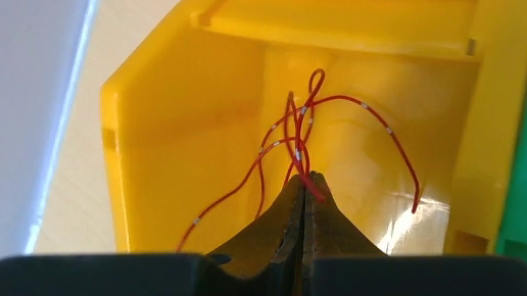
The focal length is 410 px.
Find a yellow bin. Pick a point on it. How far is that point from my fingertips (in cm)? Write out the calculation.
Where the fingertips would meet: at (308, 184), depth: about 14.9 cm
Yellow bin: at (251, 50), depth: about 17.6 cm
Ahead = object depth - fingertip depth = 17.6 - 14.9 = 2.7 cm
Right of the fingertips: about -2.6 cm
Down from the fingertips: about -5.5 cm
Straight-line distance = sqrt(ahead^2 + right^2 + down^2) = sqrt(2.7^2 + (-2.6)^2 + (-5.5)^2) = 6.7 cm
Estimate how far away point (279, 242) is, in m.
0.085
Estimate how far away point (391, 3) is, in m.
0.127
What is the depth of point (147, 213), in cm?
14.6
